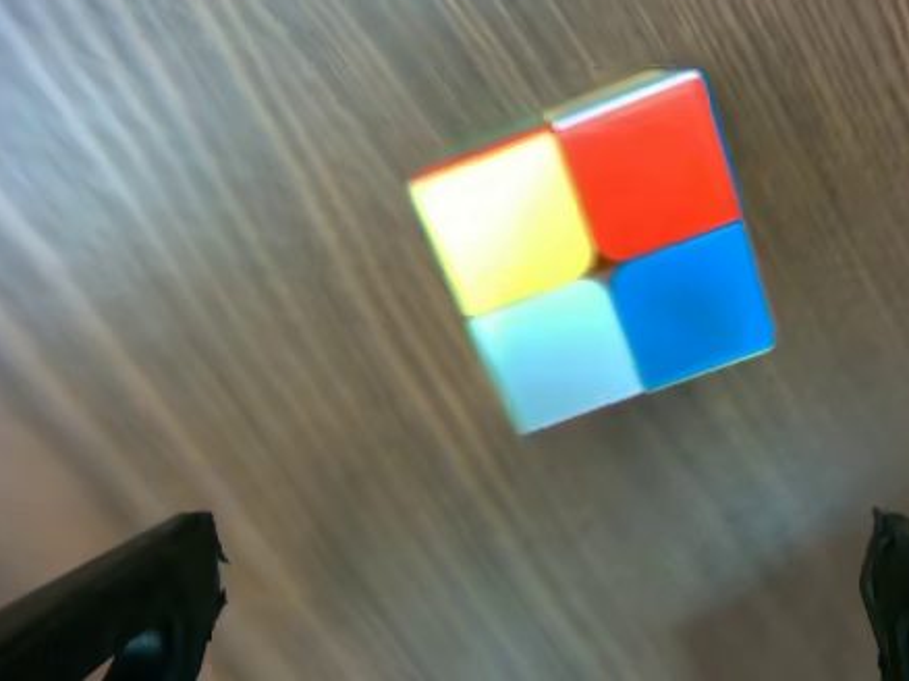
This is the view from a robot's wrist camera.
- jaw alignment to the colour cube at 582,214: 0.7 centimetres right, 3.7 centimetres up
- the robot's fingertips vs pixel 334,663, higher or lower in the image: higher
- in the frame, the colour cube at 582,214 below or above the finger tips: above
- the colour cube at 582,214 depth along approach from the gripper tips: 3.6 centimetres
